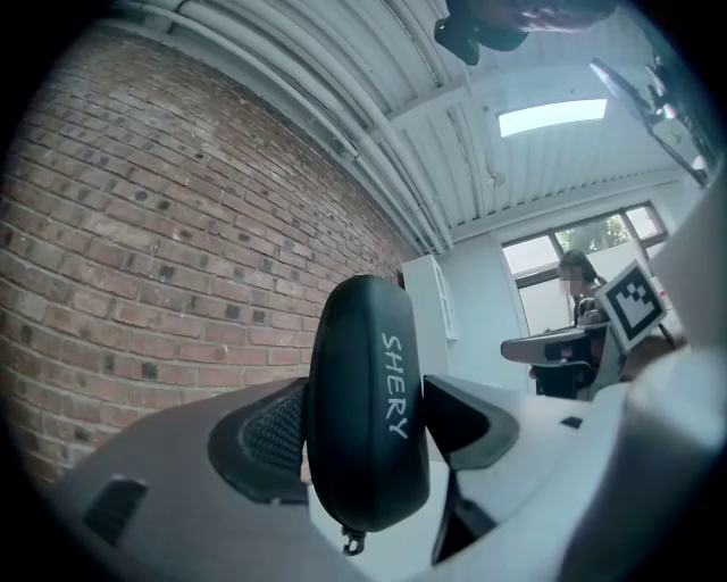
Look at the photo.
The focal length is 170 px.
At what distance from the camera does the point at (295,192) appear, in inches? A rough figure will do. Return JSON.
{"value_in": 28}
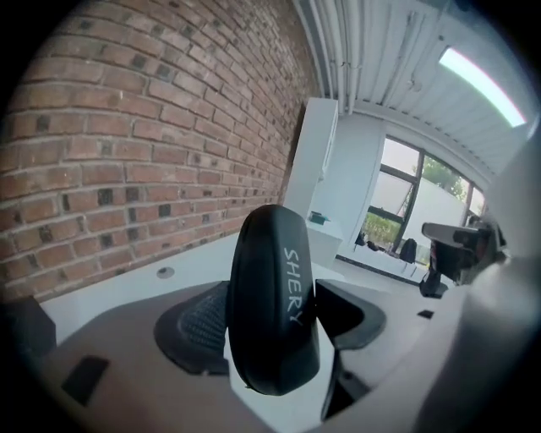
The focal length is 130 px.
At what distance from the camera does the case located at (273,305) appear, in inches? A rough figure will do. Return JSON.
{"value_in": 3}
